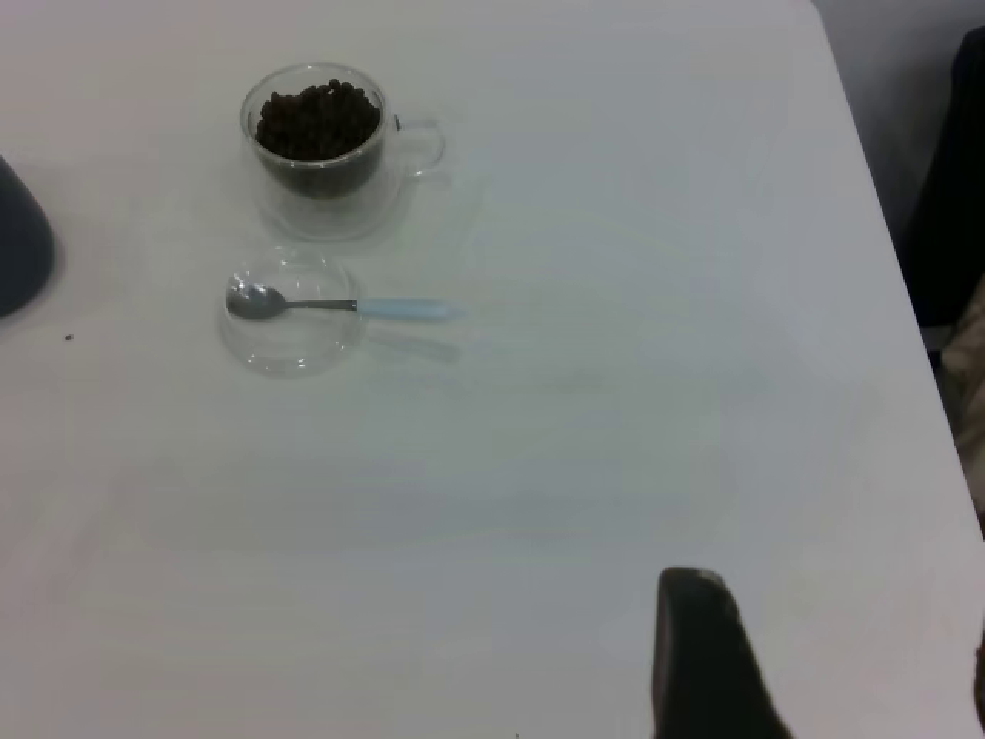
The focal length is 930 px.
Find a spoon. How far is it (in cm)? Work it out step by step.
Pixel: (251, 300)
Edges: (227, 299), (448, 319)
Apparent size = √((448 - 227)² + (319 - 299)²) = 222 px
Real size ≈ 13.3 cm
Distance from the camera = focal length × real size / apparent size = 930 × 13.3 / 222 = 55.7 cm
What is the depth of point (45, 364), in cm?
54.8
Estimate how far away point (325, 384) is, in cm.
54.3
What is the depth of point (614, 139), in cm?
65.1
